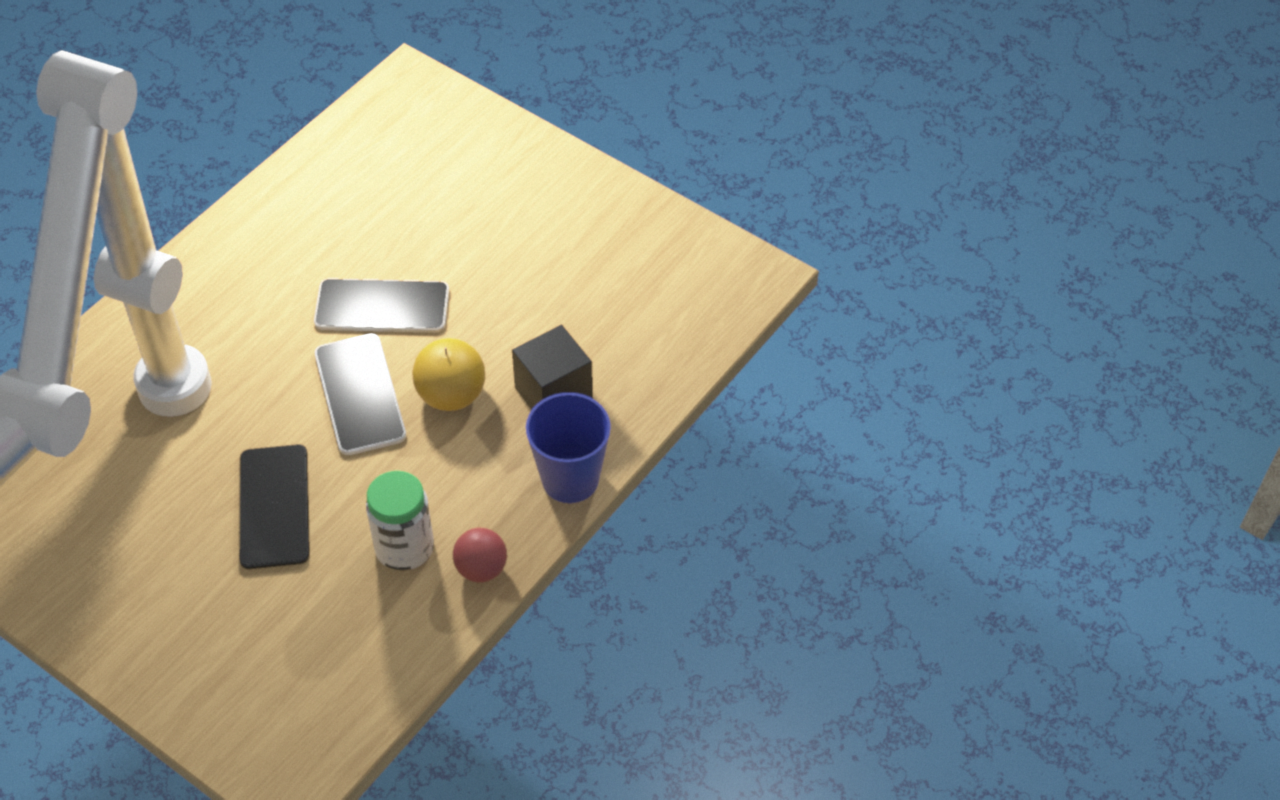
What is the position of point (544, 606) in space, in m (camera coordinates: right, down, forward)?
(-0.154, 0.333, 2.993)

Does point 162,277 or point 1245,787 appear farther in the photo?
point 1245,787

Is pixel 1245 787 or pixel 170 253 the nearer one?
pixel 170 253

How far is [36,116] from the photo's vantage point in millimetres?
3637

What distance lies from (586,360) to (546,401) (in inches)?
3.46

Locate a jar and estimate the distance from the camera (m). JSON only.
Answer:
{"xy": [399, 520], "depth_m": 1.862}

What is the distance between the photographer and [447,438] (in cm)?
204.0

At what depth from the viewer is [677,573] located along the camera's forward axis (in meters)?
3.03

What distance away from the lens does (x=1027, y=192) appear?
11.595 feet

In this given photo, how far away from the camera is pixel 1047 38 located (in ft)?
12.42

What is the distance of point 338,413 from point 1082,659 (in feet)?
4.67

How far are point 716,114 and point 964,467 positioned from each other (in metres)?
0.93

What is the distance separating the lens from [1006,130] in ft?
11.91

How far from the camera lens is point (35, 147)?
141.24 inches

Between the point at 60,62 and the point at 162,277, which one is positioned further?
the point at 162,277

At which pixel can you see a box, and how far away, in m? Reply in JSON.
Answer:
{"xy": [551, 367], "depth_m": 2.009}

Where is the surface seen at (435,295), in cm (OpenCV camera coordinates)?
(-23.7, -12.1, 215.0)

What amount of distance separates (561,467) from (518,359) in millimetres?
161

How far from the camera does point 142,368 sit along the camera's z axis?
205.1 centimetres
